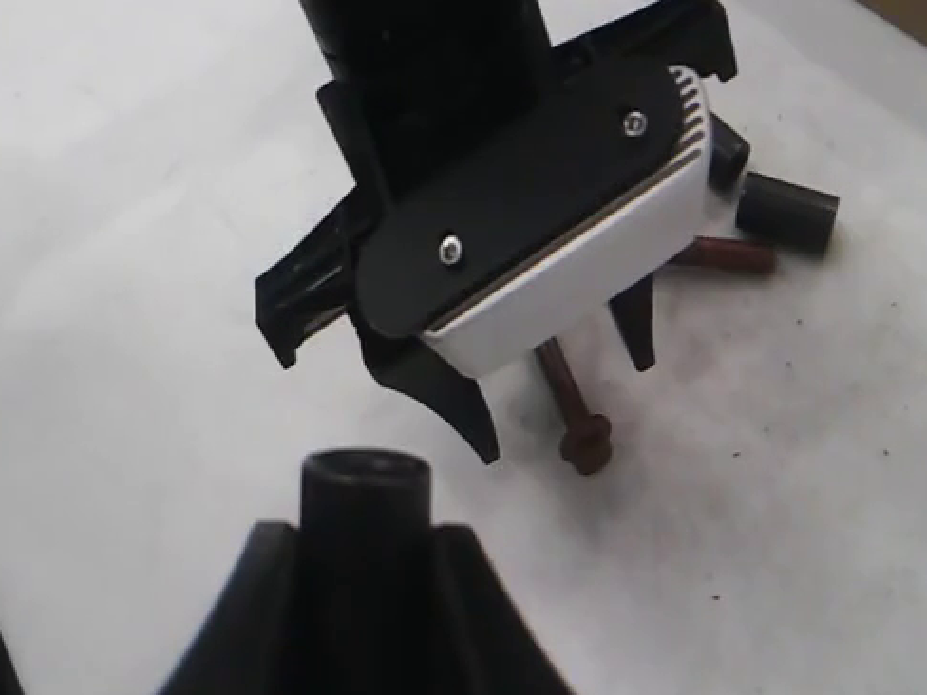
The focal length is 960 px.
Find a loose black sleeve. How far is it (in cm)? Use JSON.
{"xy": [785, 204], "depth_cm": 35.2}
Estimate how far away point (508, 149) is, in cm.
19.2
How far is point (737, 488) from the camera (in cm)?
33.1
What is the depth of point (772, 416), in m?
0.342
